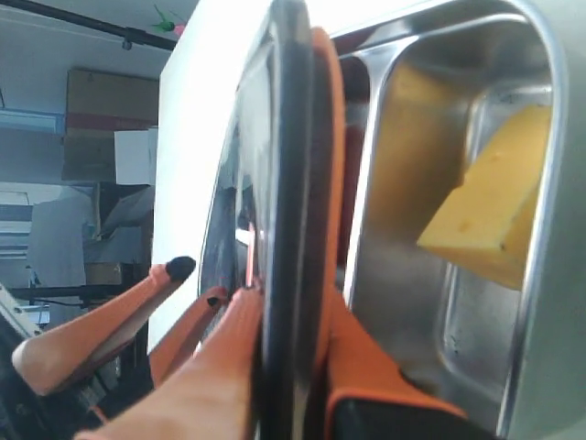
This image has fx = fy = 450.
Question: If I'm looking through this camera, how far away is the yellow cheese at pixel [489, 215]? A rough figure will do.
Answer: 14 centimetres

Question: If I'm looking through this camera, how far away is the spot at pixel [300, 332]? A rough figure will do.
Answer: 8 centimetres

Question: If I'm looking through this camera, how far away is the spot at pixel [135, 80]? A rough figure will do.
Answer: 214 centimetres

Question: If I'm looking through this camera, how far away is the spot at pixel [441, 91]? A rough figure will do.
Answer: 19 centimetres

